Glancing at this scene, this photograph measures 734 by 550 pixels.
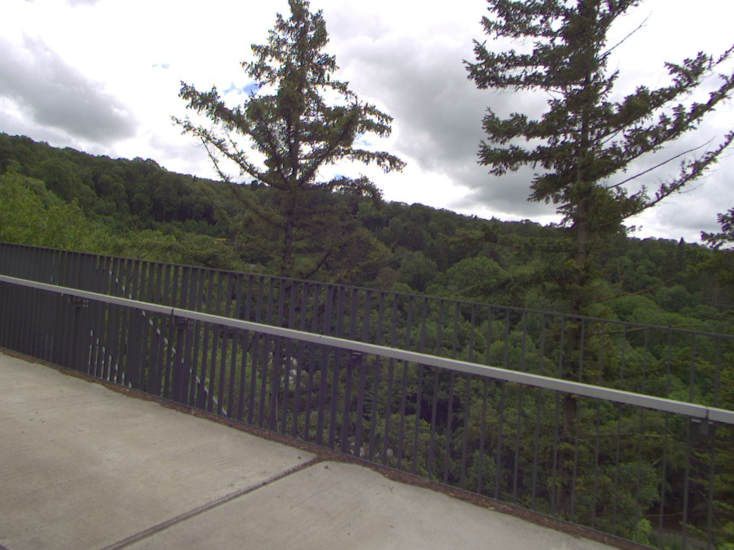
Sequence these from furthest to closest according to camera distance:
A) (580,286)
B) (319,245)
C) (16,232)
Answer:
(319,245) > (16,232) > (580,286)

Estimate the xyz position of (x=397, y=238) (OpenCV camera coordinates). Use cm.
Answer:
(76, -91, 1491)

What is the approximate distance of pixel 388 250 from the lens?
15127mm

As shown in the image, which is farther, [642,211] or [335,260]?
[335,260]

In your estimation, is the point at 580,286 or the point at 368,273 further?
the point at 368,273

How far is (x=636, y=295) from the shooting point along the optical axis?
9000 mm

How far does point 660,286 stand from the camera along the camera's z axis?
8.43m

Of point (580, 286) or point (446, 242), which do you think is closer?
point (580, 286)

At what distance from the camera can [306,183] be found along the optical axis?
1434cm

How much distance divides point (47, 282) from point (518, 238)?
8.74m

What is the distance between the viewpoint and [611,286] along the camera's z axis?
405 inches

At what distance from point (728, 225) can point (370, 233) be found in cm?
934

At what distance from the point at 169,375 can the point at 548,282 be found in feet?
31.5

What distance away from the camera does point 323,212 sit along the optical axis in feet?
48.5

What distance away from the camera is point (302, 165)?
15.2 meters

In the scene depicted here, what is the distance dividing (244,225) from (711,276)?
1259cm

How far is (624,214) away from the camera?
418 inches

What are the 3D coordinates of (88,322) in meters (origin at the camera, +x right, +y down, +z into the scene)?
(-3.11, 0.51, 5.98)

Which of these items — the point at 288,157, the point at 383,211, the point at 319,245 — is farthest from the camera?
the point at 383,211

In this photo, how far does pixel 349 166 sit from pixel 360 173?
2705 mm

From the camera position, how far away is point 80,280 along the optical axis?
239 inches

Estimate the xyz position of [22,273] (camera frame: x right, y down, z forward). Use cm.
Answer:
(-429, -3, 663)

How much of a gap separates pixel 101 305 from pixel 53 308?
83 centimetres
